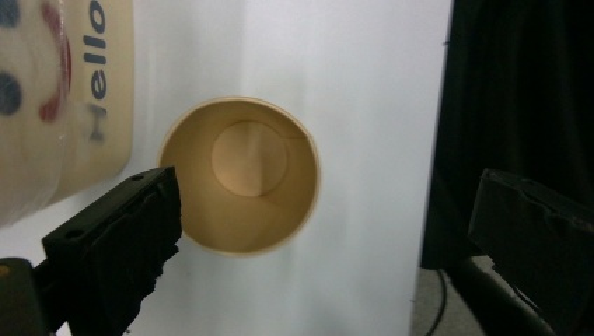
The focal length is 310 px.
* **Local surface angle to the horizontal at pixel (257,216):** 84°
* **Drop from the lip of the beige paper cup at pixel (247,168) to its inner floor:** 0.08 meters
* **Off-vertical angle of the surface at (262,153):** 87°
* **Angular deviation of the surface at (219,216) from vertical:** 5°
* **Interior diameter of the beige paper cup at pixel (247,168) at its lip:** 0.07 meters
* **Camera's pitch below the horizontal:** 80°
